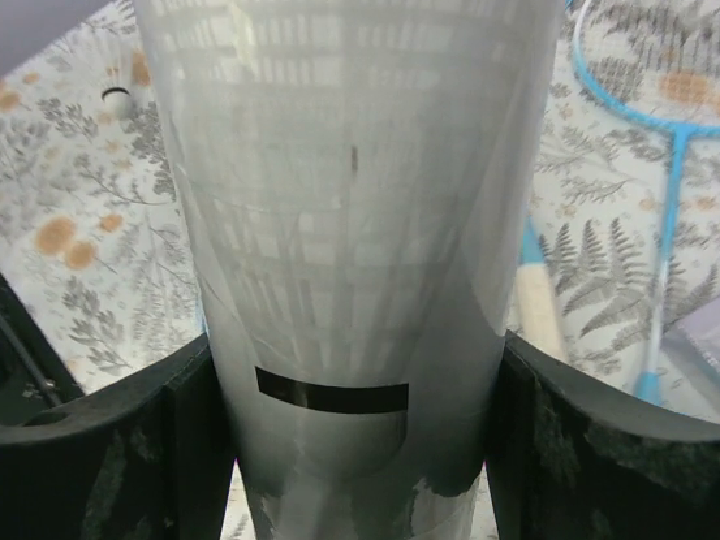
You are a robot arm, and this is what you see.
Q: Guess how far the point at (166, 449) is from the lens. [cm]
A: 8.5
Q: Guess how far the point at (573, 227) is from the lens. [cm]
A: 38.7
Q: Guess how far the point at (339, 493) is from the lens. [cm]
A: 9.7
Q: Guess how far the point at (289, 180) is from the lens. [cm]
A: 6.7
